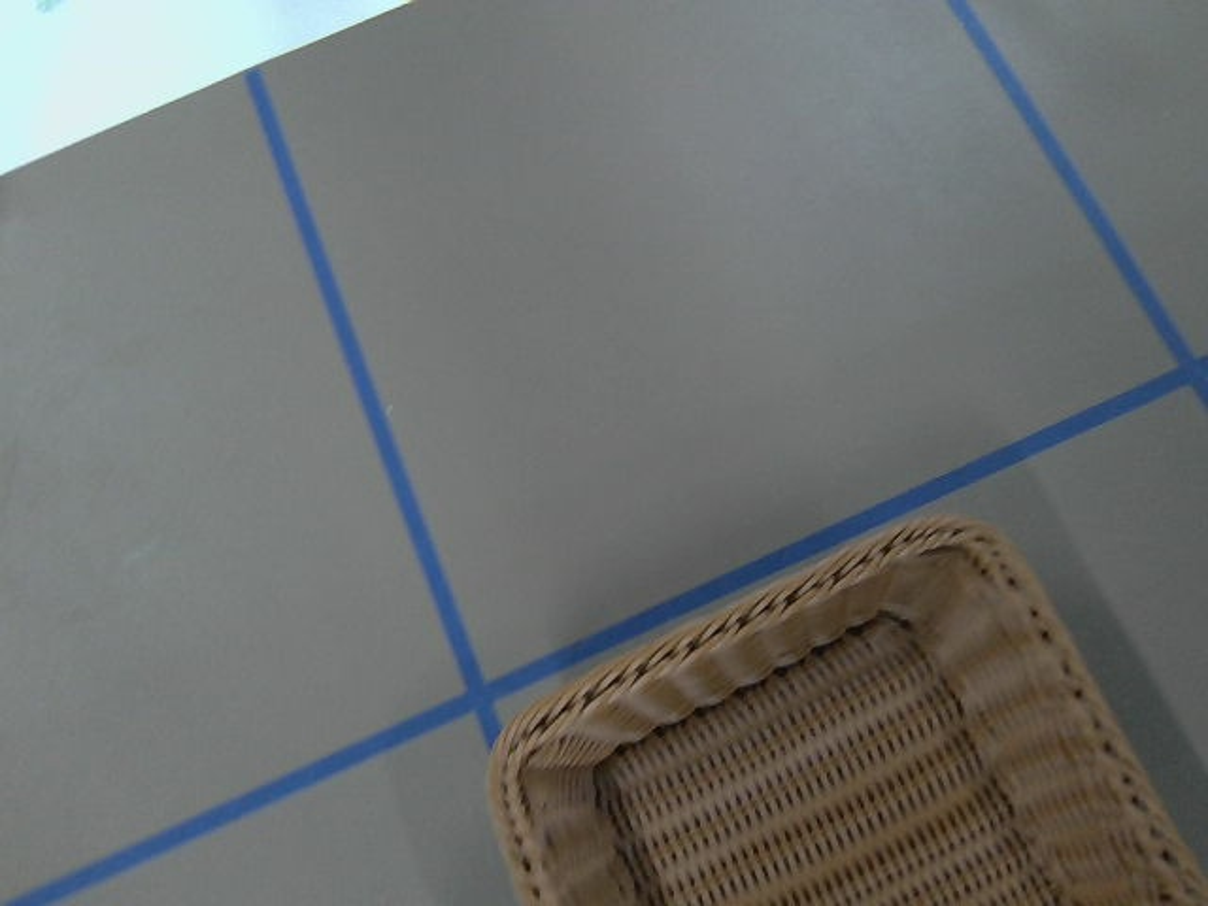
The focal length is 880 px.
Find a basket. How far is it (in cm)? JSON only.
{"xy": [882, 731], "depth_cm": 41.2}
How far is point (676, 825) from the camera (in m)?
0.409
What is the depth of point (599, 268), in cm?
49.7
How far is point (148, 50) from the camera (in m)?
0.680
